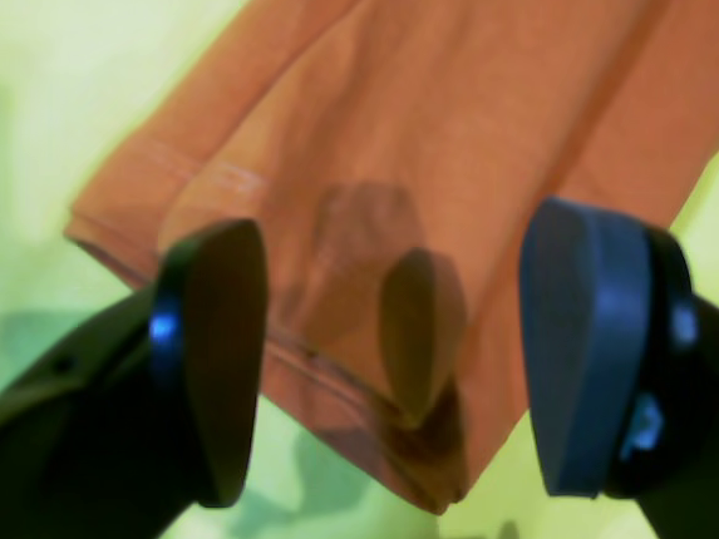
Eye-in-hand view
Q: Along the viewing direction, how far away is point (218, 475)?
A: 96 mm
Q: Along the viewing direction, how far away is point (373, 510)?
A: 184 mm
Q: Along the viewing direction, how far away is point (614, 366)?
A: 78 mm
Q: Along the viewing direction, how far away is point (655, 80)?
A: 205 mm
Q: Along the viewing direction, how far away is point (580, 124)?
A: 196 mm
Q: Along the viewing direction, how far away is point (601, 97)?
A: 198 mm
